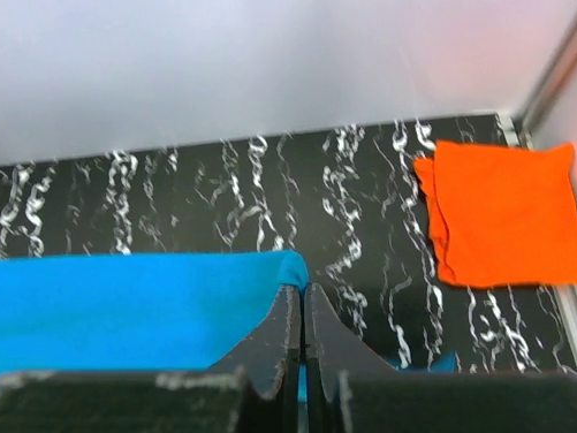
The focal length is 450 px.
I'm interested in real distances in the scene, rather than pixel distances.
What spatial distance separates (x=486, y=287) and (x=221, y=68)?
0.442 metres

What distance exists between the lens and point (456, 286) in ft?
1.911

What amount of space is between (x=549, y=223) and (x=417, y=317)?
8.59 inches

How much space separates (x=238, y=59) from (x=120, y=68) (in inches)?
5.83

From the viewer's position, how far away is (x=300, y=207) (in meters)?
0.656

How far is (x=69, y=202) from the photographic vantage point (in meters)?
0.700

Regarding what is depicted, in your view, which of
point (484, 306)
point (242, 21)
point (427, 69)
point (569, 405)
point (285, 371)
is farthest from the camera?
point (427, 69)

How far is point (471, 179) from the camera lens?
24.26 inches

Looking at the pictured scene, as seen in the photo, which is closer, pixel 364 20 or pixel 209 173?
pixel 364 20

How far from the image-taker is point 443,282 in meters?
0.586

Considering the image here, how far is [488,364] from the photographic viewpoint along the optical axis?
536mm

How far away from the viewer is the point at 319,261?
2.026 feet

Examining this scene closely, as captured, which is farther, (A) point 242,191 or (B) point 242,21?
(A) point 242,191

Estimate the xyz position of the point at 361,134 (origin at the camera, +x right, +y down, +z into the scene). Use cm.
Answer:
(11.3, -12.7, 70.1)

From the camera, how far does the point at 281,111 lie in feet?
2.196

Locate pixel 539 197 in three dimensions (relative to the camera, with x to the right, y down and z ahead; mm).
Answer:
(342, -26, 598)

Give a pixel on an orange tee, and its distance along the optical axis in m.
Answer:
(506, 213), 0.589 m

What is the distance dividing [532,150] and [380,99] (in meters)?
0.255
